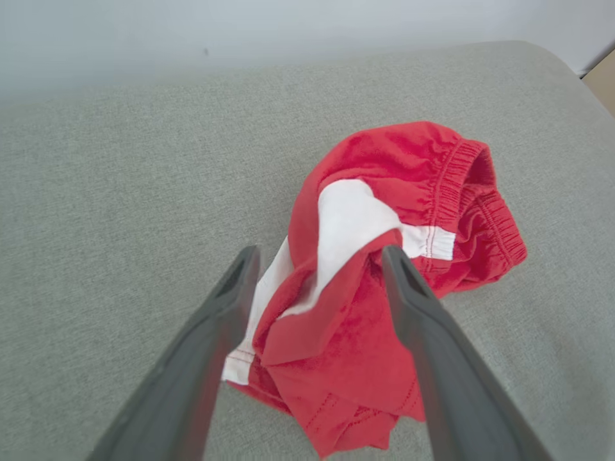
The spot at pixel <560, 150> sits 13.6 in from the camera.
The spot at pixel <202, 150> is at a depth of 9.8 in.
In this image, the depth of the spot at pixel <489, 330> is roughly 9.2 in.
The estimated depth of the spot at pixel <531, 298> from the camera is 10.0 in.
